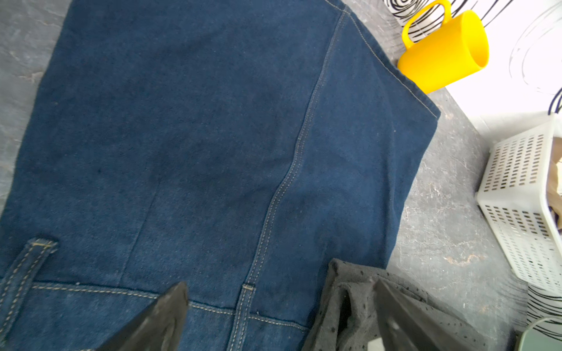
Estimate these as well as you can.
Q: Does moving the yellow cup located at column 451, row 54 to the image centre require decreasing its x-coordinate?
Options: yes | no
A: yes
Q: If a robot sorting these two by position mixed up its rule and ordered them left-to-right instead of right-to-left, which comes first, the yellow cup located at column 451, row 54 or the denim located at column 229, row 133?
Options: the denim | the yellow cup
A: the denim
